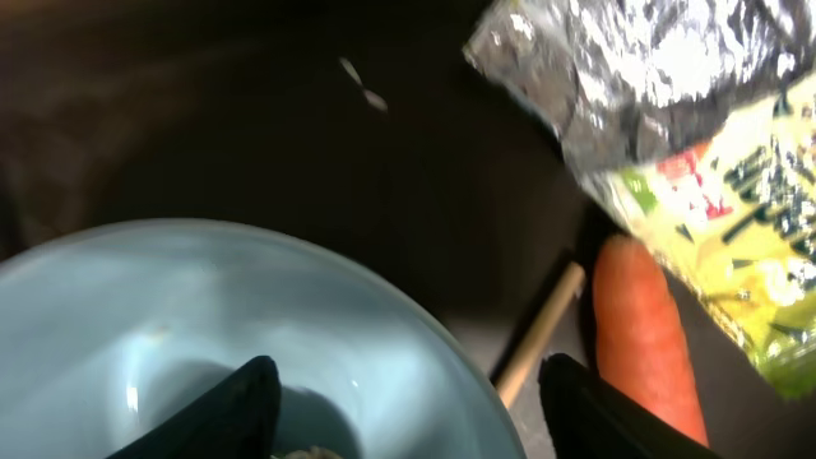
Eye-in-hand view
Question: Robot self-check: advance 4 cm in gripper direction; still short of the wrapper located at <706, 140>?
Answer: no

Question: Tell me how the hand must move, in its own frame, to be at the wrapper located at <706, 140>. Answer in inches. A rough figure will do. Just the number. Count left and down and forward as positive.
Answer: -3, -2, 1

